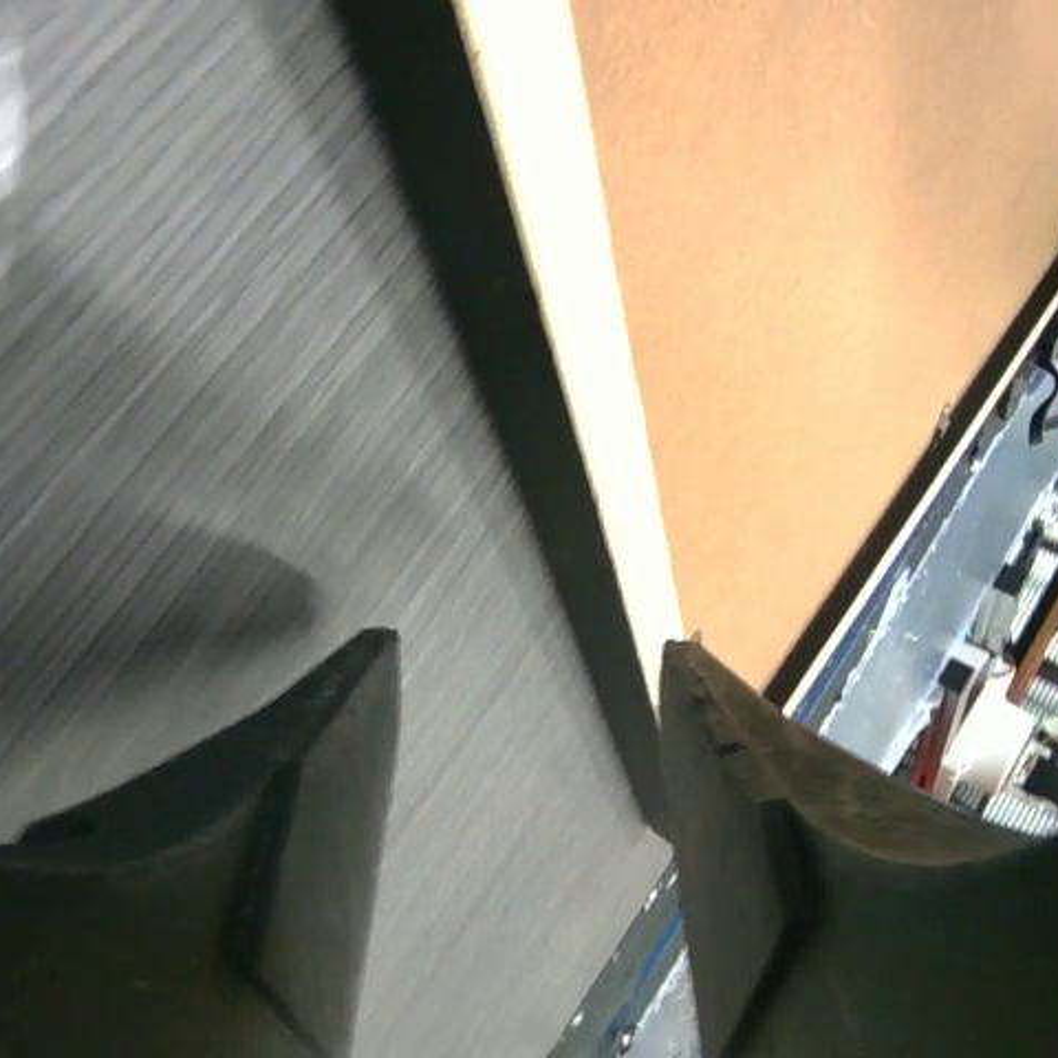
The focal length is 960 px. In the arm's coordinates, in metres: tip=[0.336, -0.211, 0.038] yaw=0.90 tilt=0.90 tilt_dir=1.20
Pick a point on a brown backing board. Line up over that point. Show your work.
Brown backing board: pixel (840, 137)
Where the gripper would land: (409, 582)
Gap right in the image: about 0.133 m
Gap up in the image: about 0.048 m
Image right, in the arm's axes = (cos(yaw), sin(yaw)) = (cos(0.90), sin(0.90)) = (0.622, 0.783)
Image up, in the arm's axes = (-sin(yaw), cos(yaw)) = (-0.783, 0.622)
Move = gap right * image right + gap up * image up = 0.133 * (0.622, 0.783) + 0.048 * (-0.783, 0.622) = (0.045, 0.134) m
New position = tip + move = (0.336, -0.211) + (0.045, 0.134) = (0.381, -0.077) m
Distance to move = sqrt(0.045^2 + 0.134^2) = 0.141 m
Lined up before moving (within 0.02 m)? 0.141 >= 0.02, so no
